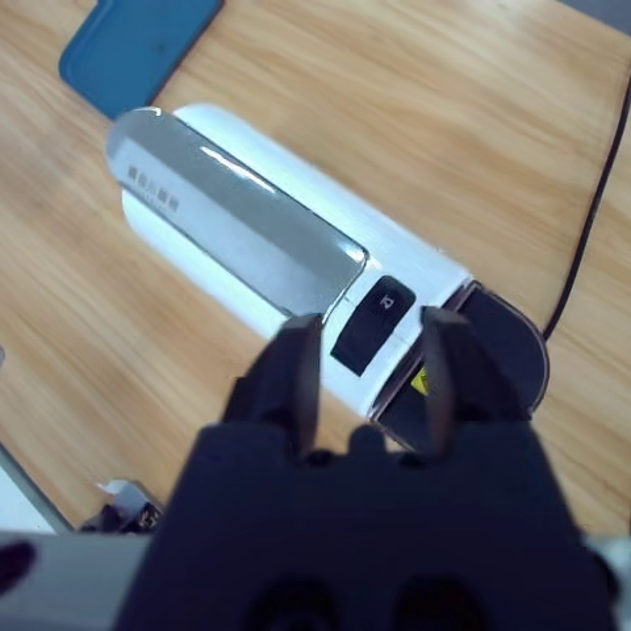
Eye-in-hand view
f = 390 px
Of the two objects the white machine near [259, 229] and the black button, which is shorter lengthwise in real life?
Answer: The black button.
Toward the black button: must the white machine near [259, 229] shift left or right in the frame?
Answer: Right.
